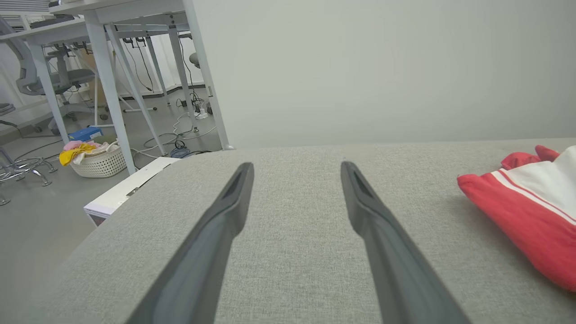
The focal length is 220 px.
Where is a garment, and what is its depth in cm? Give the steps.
Pixel: (66, 155)
Edge pixels: (60, 160), (89, 144)
Span in pixels = √((89 - 60)² + (160 - 144)²) = 33 px
Actual span ≈ 16.3 cm
Depth = focal length · actual span / span in pixels = 220 · 16.3 / 33 = 108.7 cm
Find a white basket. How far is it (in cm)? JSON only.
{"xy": [101, 165], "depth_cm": 111.6}
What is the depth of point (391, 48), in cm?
55.2
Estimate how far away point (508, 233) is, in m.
0.198
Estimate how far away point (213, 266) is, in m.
0.065
